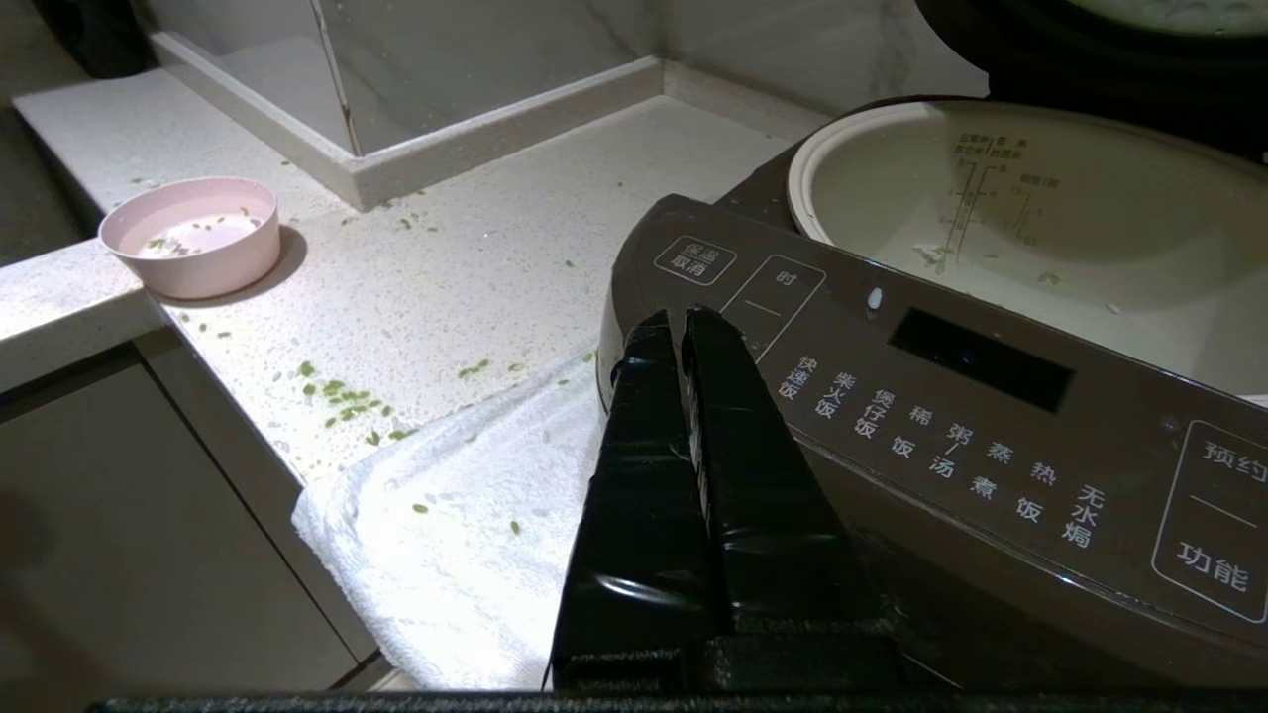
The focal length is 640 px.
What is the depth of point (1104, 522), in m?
0.13
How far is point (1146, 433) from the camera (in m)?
0.15
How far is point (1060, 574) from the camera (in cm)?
12.9
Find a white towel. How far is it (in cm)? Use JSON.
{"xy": [447, 572], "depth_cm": 32.5}
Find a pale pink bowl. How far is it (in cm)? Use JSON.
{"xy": [191, 234], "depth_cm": 51.4}
